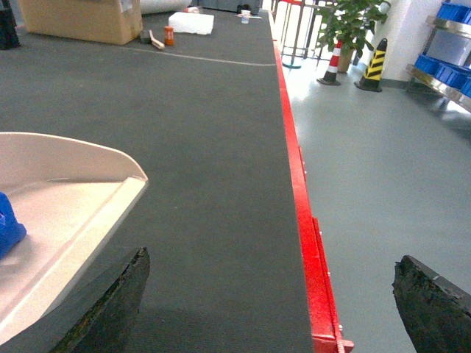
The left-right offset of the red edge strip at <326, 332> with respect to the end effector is 97 mm to the right.
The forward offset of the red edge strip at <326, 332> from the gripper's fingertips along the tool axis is 149 mm.
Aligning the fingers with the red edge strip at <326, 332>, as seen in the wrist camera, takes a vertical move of 277 mm down.
